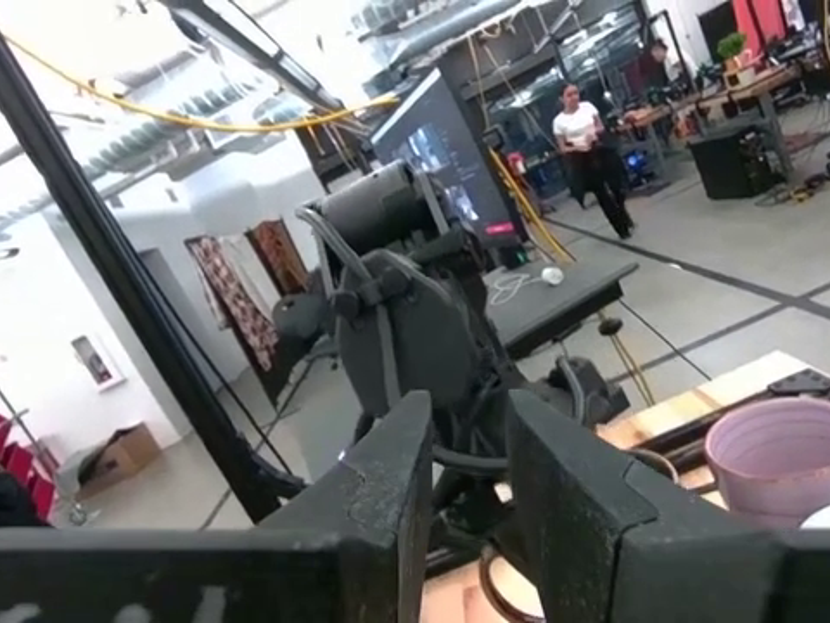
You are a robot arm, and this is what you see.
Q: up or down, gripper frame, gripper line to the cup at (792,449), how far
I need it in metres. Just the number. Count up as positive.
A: -0.151
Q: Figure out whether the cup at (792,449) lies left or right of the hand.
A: right
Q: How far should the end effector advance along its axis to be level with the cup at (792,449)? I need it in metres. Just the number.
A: 0.210
